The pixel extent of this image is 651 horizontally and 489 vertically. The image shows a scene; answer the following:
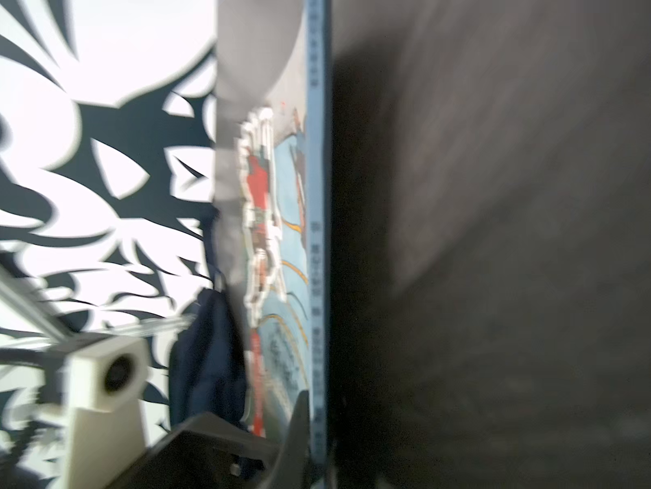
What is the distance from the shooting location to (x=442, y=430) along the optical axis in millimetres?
63

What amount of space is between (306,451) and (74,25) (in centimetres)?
45.4

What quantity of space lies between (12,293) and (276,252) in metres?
0.791

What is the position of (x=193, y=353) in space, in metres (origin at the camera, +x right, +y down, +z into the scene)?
(-0.168, 0.129, 0.345)

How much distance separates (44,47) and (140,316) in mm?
724

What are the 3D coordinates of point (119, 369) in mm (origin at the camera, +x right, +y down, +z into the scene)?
(-117, 66, 153)

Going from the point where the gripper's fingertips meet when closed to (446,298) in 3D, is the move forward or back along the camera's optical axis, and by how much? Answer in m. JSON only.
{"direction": "back", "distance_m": 0.035}

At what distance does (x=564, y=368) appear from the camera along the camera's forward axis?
4.1 centimetres

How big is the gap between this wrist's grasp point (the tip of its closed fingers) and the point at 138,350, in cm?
13.0

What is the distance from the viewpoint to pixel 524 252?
4.4 centimetres

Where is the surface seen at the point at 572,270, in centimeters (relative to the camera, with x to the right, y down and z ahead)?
(3.5, 0.3, 3.9)

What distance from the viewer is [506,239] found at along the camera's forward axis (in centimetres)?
4.7

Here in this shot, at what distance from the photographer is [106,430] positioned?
14.7 cm

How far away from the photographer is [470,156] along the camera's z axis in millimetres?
52

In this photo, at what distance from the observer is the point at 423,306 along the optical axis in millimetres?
65

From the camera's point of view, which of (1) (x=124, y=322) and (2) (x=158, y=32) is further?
(1) (x=124, y=322)

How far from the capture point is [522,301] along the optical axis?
45 mm

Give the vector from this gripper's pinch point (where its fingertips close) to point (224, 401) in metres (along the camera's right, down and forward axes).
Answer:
(-0.112, 0.115, 0.213)

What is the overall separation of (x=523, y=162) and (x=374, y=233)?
4.1cm

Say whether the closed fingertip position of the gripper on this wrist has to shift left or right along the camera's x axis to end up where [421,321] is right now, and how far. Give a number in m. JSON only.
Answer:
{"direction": "right", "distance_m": 0.026}

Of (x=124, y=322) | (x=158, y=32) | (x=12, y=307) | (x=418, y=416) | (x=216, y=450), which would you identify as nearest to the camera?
(x=418, y=416)

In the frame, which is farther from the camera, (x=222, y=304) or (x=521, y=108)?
(x=222, y=304)

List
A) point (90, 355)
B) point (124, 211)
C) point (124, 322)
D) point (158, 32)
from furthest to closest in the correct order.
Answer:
point (124, 322) → point (124, 211) → point (158, 32) → point (90, 355)

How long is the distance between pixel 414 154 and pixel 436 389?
2.00 inches

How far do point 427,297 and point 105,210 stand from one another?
2.056ft

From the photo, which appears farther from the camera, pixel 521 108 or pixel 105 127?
pixel 105 127

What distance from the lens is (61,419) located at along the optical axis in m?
0.136
